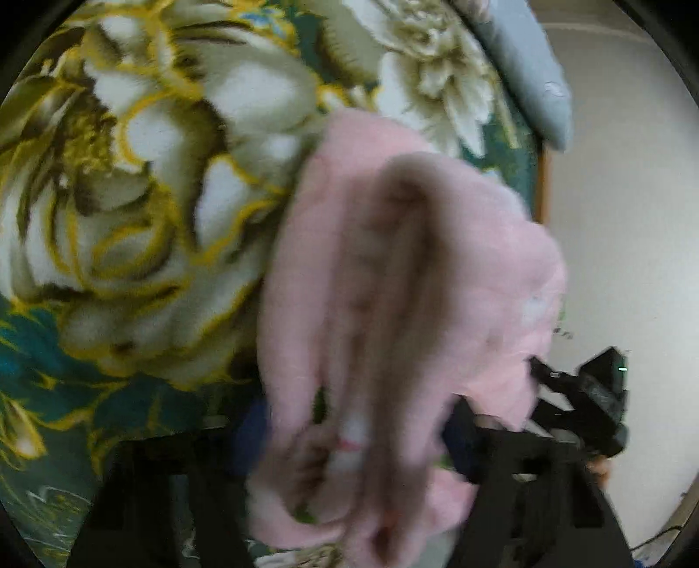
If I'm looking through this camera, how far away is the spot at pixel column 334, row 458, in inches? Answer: Roughly 3.6in
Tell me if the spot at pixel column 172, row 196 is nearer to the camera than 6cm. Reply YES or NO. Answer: NO
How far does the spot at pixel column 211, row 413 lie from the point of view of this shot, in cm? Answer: Roughly 11.5cm
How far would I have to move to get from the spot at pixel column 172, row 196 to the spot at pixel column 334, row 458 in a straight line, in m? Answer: Roughly 0.124m
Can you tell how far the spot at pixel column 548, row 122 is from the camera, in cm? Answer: Roughly 32.5cm
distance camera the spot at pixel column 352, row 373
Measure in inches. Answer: Roughly 3.7in
